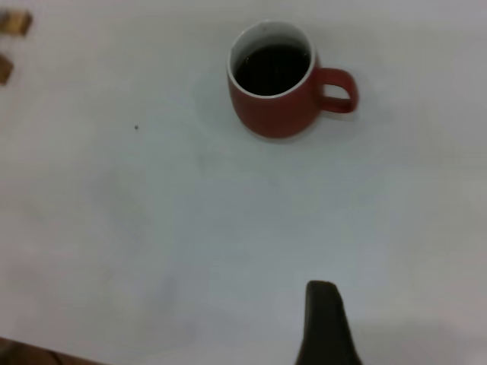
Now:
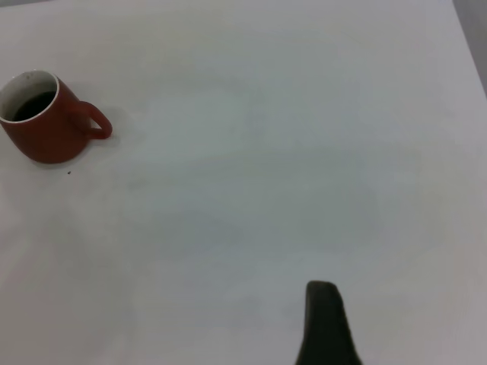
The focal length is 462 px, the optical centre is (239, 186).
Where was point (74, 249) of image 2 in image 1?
[129, 223]
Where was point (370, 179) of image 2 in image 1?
out of view
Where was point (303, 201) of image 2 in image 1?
[399, 227]
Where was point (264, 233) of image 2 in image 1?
[342, 256]
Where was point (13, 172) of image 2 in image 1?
[77, 114]
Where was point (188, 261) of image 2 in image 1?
[248, 267]
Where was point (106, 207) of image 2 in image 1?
[169, 181]
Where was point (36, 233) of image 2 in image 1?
[93, 194]
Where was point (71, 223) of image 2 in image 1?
[130, 190]
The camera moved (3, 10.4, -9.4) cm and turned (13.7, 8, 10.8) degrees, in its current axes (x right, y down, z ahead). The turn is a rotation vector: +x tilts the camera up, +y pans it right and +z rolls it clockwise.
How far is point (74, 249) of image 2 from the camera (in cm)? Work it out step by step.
Match in image 1: (129, 223)
Lens distortion: small
Corrected for the turn = (129, 223) rotated by (-13.7, -8, -10.8) degrees = (71, 372)
Parallax in y = 372 - 249 = 123 px
Pixels from centre = 372 - 186 = 186 px
Depth = (focal length * move down - pixels from centre * move ahead) / parallax = (462 * 10.4 - 186 * (-9.4)) / 123 = (4804.8 - (-1748.4)) / 123 = 6553.2 / 123 = 53.3 cm
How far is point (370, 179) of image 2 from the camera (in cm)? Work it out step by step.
Match in image 1: out of view, so can't triangulate
Estimated depth ~ 54.1 cm
